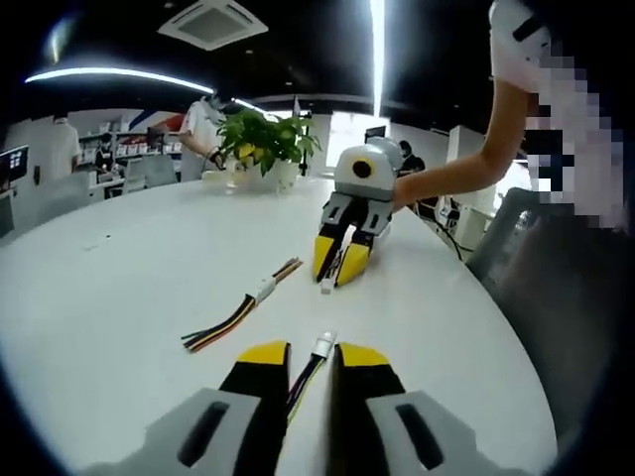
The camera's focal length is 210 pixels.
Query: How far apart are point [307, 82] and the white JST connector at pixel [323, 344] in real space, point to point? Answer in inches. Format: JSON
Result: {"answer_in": 216.0}
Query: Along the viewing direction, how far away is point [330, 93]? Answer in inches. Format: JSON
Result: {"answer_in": 170.4}
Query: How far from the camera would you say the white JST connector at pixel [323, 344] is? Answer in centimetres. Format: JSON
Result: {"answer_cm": 12.5}
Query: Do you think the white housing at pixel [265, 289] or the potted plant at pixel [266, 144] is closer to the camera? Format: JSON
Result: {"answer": "white housing"}
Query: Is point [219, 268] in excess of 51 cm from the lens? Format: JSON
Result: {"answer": false}
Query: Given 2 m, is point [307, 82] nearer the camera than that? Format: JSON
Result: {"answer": false}
